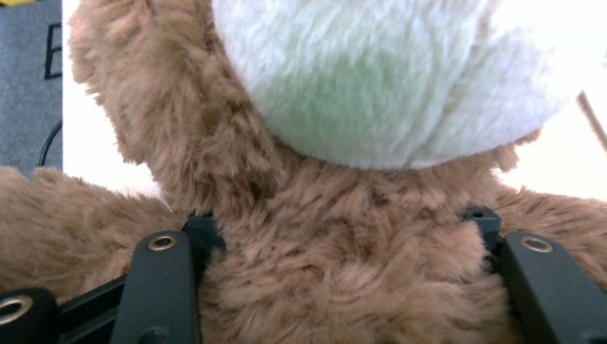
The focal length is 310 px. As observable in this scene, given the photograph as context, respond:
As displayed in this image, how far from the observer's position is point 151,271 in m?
0.063

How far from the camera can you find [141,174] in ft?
0.571

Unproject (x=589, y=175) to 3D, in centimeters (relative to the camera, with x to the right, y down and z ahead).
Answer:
(15.3, 0.2, 16.5)

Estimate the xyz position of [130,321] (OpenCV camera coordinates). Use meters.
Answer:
(-0.029, 0.025, 0.052)

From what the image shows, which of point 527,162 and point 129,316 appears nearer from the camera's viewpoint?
point 129,316

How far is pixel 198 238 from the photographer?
0.250 feet

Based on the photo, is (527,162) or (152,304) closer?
(152,304)

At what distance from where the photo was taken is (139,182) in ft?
0.567

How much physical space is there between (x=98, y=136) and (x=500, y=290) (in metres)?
0.206

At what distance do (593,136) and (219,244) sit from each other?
0.208 metres

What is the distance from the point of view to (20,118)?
2.975ft

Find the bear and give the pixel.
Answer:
(344, 273)

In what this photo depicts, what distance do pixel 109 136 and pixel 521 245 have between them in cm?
20.1

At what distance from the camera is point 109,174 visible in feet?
0.574

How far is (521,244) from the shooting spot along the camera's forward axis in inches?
2.72

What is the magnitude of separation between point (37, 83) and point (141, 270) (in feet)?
3.960

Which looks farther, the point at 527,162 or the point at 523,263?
the point at 527,162

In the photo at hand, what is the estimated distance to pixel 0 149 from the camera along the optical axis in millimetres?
880
